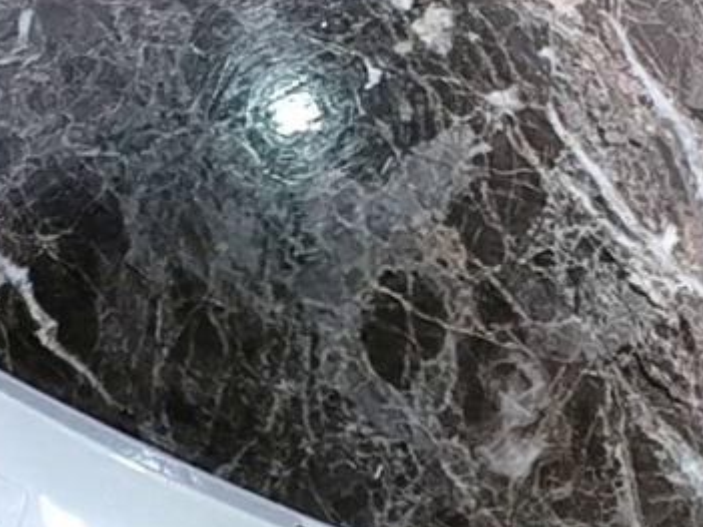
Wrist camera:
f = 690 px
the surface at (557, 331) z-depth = 115 mm
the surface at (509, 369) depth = 115 mm
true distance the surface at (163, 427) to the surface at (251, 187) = 47 mm
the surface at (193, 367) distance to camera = 120 mm
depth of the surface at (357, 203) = 123 mm
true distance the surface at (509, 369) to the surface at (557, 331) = 11 mm
